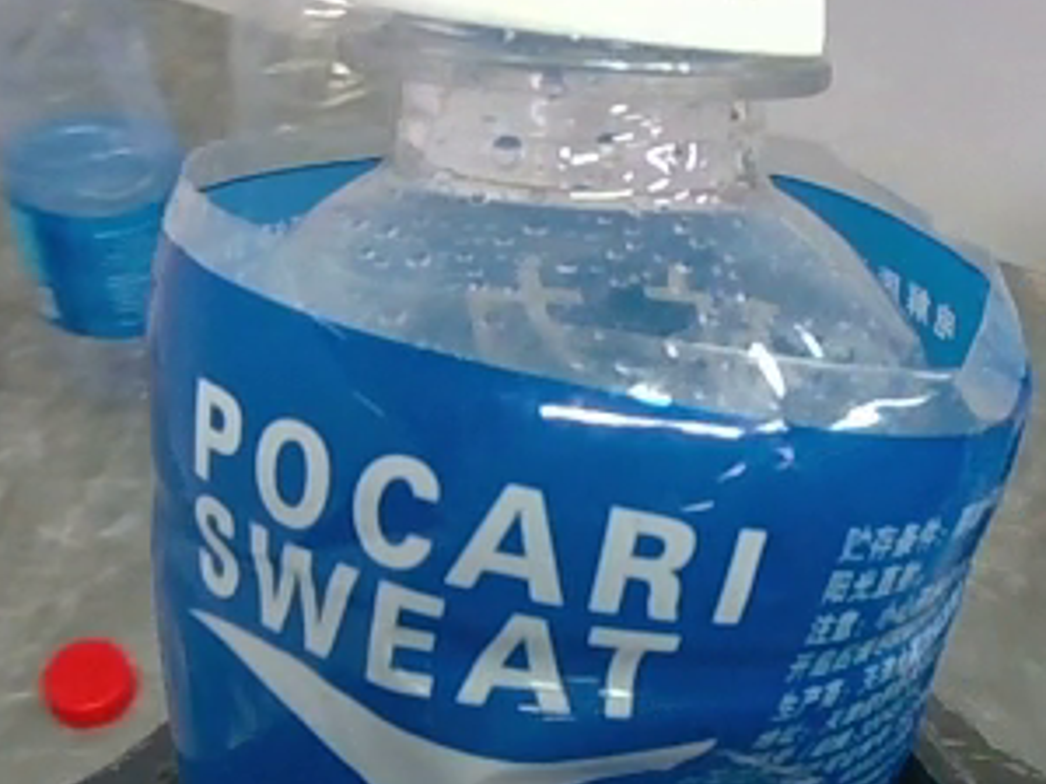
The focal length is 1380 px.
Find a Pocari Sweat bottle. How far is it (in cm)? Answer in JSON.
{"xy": [571, 722], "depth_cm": 7.9}
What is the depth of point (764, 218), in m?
0.090
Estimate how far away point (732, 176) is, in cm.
8.9
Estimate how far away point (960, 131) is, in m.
0.712
